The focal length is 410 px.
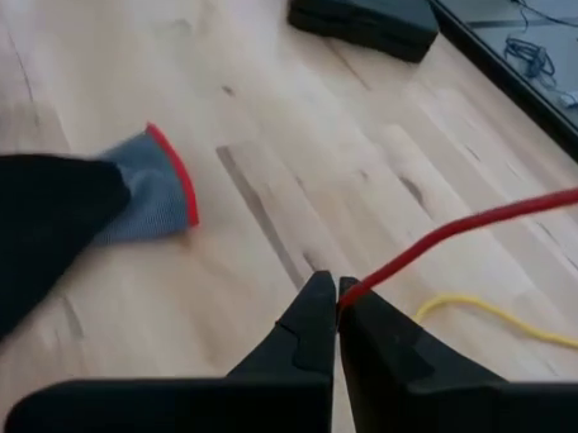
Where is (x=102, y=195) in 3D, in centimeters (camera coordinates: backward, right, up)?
(-23.5, -10.6, 1.2)

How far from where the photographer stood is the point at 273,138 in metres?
0.323

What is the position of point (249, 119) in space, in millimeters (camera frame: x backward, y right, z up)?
(-329, -32, 77)

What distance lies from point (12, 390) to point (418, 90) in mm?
409

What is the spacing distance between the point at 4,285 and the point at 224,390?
0.214 m

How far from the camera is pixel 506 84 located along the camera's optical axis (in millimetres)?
464

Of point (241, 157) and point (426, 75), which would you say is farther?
point (426, 75)

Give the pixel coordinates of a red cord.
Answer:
[487, 219]

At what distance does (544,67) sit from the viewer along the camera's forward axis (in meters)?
2.401

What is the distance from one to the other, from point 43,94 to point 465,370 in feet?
1.059

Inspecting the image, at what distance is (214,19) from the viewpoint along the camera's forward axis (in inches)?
15.63

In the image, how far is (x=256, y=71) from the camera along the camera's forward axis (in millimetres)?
368

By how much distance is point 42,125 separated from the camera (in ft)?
0.901

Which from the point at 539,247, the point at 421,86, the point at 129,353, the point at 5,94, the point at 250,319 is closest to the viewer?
the point at 129,353

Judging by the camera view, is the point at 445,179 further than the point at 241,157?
Yes

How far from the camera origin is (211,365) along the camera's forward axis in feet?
0.701

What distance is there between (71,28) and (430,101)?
333mm

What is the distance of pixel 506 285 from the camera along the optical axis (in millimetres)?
298
